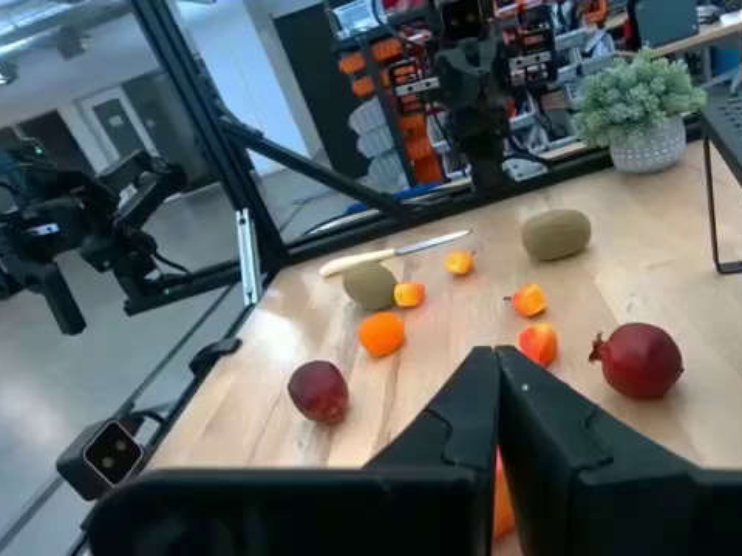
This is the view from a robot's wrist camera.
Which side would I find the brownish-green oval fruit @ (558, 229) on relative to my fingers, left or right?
right
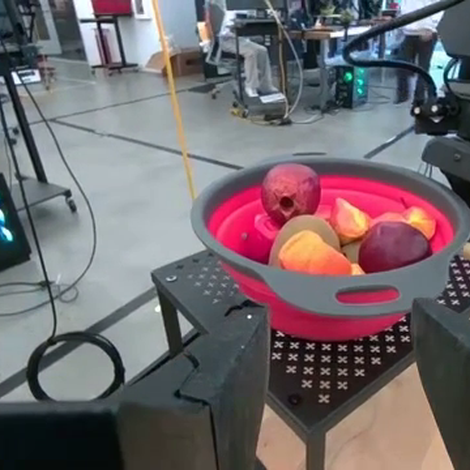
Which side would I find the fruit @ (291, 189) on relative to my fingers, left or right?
left
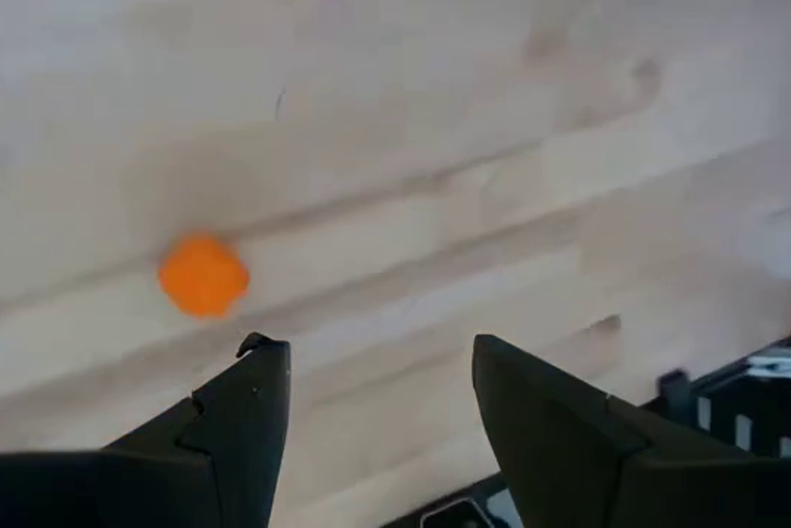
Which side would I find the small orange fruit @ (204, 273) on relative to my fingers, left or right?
left
